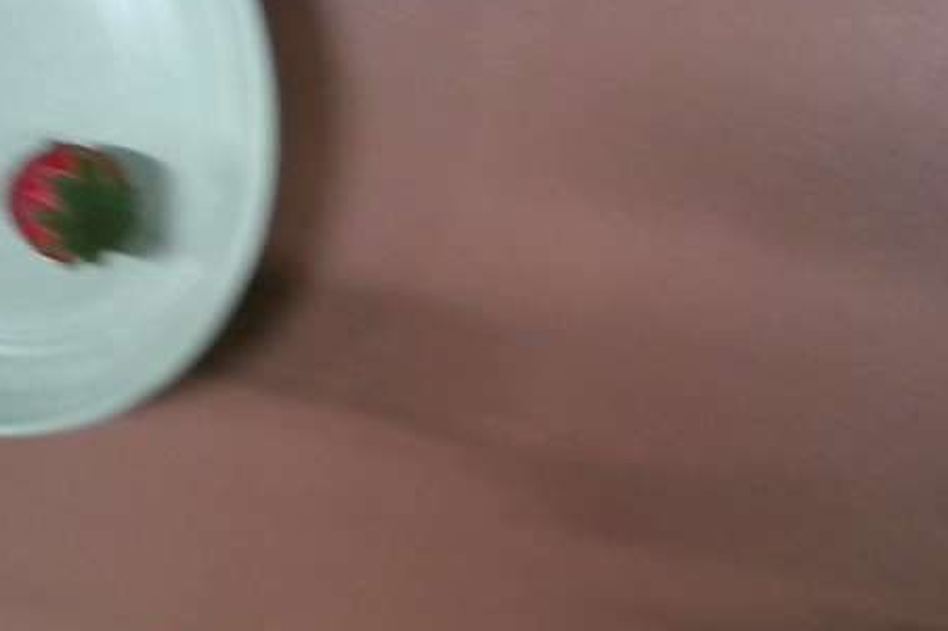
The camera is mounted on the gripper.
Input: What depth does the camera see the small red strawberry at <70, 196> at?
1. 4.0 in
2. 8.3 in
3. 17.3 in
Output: 2
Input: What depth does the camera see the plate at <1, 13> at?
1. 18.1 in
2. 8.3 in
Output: 2
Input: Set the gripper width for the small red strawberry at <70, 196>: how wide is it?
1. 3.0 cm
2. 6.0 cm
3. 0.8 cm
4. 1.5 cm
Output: 1
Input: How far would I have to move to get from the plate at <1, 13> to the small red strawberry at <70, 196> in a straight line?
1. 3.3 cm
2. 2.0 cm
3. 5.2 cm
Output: 3
